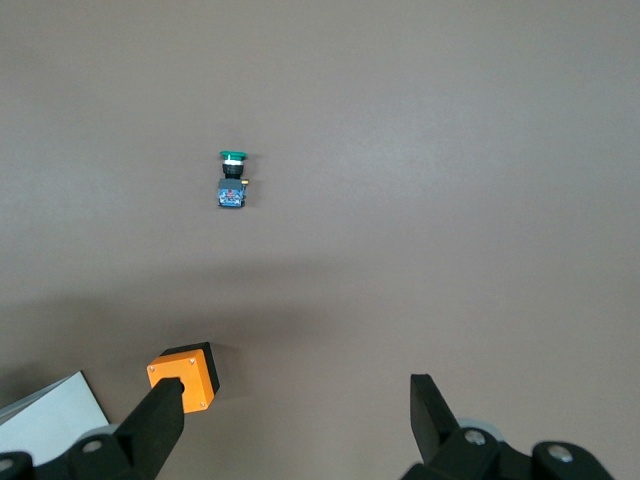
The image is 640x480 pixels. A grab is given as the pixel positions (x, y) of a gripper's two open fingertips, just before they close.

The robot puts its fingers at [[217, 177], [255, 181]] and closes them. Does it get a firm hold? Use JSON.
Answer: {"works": true}

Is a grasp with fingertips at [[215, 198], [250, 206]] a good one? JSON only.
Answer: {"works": true}

